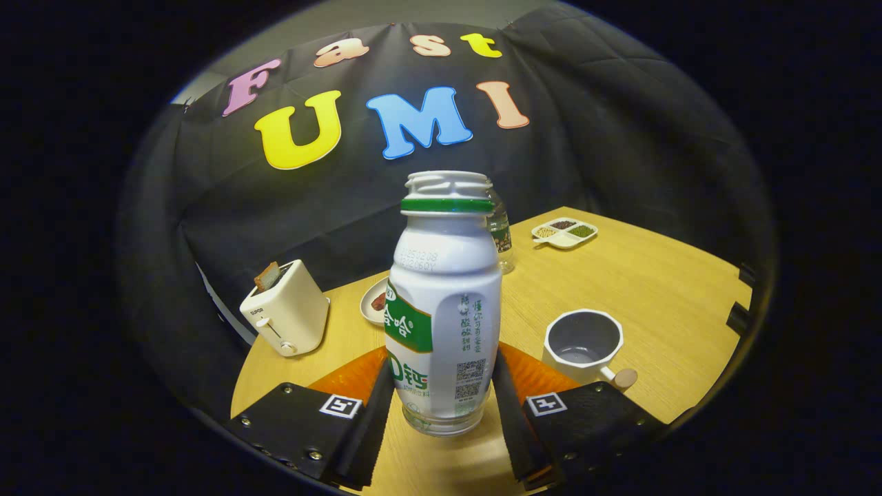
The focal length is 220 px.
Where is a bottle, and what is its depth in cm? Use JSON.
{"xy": [445, 276], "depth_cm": 8.1}
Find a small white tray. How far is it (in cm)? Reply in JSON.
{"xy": [565, 240], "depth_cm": 49.8}
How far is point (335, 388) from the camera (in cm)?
7.3
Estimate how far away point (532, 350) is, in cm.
25.6
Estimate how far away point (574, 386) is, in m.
0.07
